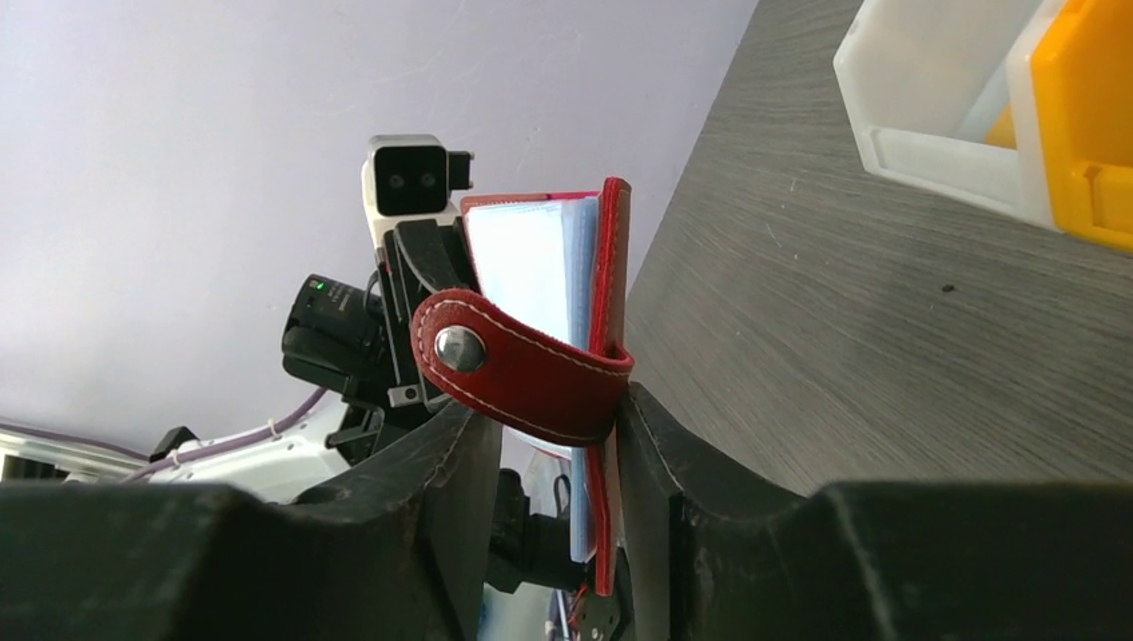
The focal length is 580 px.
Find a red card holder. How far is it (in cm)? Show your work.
Pixel: (544, 386)
Opposite edges: (438, 388), (626, 385)
Span in pixels = √((626 - 438)² + (388 - 385)²) = 188 px
Actual span ≈ 4.0 cm
Depth = focal length × actual span / span in pixels = 580 × 4.0 / 188 = 12.3 cm
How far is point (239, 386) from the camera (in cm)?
75.9
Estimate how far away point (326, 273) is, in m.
0.721
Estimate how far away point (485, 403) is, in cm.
11.4
